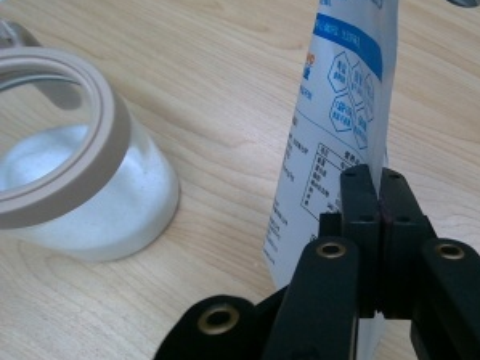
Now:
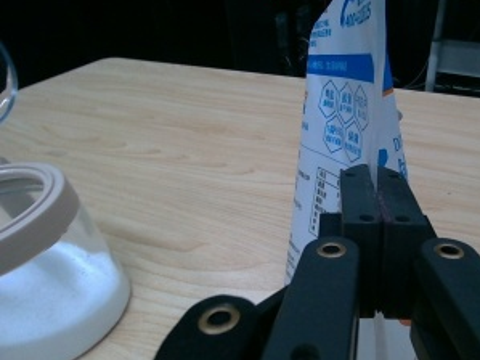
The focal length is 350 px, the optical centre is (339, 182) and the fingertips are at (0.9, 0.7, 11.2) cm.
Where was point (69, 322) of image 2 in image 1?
[132, 228]
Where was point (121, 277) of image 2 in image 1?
[172, 179]
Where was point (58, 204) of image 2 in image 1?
[110, 145]
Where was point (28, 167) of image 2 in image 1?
[67, 64]
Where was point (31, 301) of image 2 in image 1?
[97, 206]
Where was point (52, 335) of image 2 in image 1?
[119, 237]
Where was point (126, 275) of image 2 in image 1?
[173, 171]
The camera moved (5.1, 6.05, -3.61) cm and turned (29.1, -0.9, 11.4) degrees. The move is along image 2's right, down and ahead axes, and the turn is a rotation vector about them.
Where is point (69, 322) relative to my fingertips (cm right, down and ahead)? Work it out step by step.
Match in image 1: (132, 228)
Lens distortion: small
With the camera's turn undone = (132, 228) rotated by (-29.1, 0.9, -11.4) degrees = (121, 496)
Shift in y = 496 - 322 = 174 px
Pixels from centre = 496 - 182 = 314 px
Depth = (focal length * move down - pixels from centre * move ahead) / shift = (350 * 6.05 - 314 * (-3.61)) / 174 = (2117.5 - (-1133.54)) / 174 = 3251.04 / 174 = 18.7 cm
Right of the camera: about -14.6 cm
Down from the camera: about 7.5 cm
Offset = (right, down, depth) - fingertips = (-14.6, 7.5, 18.7) - (0.9, 0.7, 11.2) = (-15.5, 6.8, 7.5) cm
Would the fingertips close on that exact spot? no
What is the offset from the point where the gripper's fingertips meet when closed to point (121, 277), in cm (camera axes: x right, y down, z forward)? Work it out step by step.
Match in image 1: (172, 179)
Lens distortion: small
With the camera's turn undone = (172, 179) rotated by (-29.1, 0.9, -11.4) degrees = (174, 412)
Shift in y = 412 - 277 = 135 px
Pixels from centre = 412 - 182 = 230 px
Depth = (focal length * move down - pixels from centre * move ahead) / shift = (350 * 6.05 - 230 * (-3.61)) / 135 = (2117.5 - (-830.3)) / 135 = 2947.8 / 135 = 21.8 cm
Right of the camera: about -13.7 cm
Down from the camera: about 6.0 cm
Offset = (right, down, depth) - fingertips = (-13.7, 6.0, 21.8) - (0.9, 0.7, 11.2) = (-14.6, 5.3, 10.6) cm
Would the fingertips close on that exact spot? no
